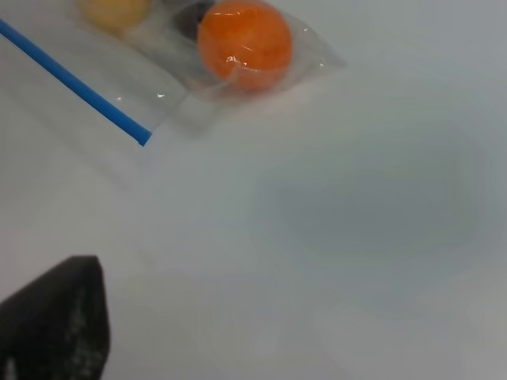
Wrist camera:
How far do I shift left or right to line up with the orange fruit? -> Estimate: 6.3 cm to the left.
if the hand moves 78 cm straight ahead, does it still fall short of the orange fruit -> Nope.
